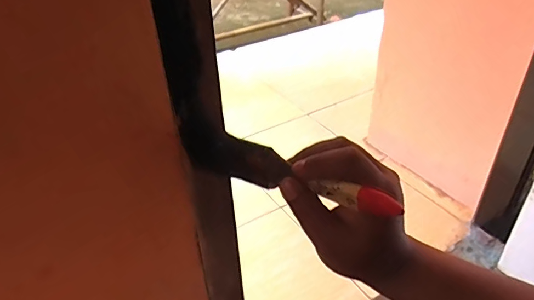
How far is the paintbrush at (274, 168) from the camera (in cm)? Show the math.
Edges: (211, 147), (397, 215)
Physical span parallel to the image plane ≈ 14.9 cm
Apparent span = √((397 - 211)² + (215 - 147)²) = 198 px
Focal length ≈ 420 px
Depth = focal length × physical span / apparent span = 420 × 14.9 / 198 = 31.6 cm
